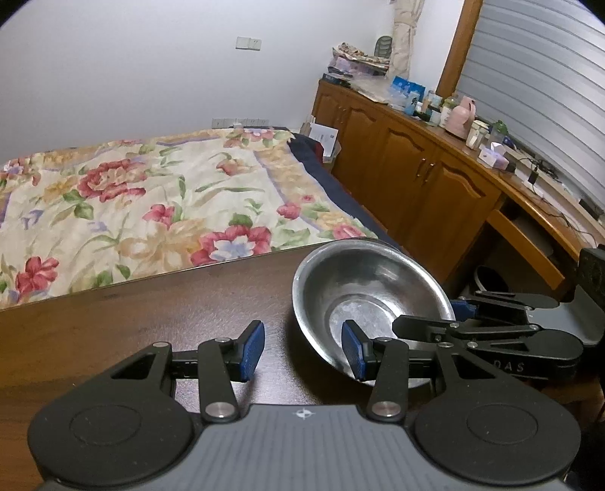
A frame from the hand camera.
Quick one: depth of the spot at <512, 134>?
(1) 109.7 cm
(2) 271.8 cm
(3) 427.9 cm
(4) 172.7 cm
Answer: (1) 109.7 cm
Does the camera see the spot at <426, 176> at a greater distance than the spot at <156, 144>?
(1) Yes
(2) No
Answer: (1) Yes
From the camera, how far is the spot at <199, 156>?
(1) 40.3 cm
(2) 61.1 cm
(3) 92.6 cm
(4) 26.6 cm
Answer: (3) 92.6 cm
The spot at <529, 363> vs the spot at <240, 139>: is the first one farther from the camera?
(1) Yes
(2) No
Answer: (2) No
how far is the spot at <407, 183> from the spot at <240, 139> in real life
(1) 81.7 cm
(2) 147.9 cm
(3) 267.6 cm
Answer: (1) 81.7 cm
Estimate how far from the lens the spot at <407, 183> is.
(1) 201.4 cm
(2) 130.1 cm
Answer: (2) 130.1 cm
